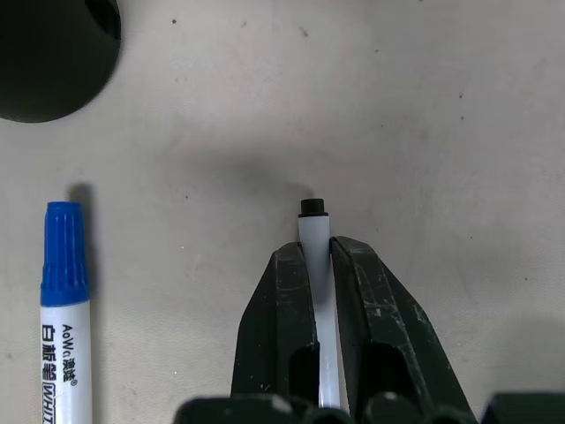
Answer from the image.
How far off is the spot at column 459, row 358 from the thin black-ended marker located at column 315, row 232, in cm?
6.1 centimeters
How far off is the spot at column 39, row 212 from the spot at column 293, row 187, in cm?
9.1 centimeters
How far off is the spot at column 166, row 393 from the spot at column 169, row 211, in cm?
6.2 centimeters
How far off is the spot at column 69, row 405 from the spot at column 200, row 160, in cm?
8.8 centimeters
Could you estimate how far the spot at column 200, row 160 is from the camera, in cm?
11.6 centimeters
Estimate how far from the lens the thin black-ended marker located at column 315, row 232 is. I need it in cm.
11.0 centimeters
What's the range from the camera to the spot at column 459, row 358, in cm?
11.0 centimeters
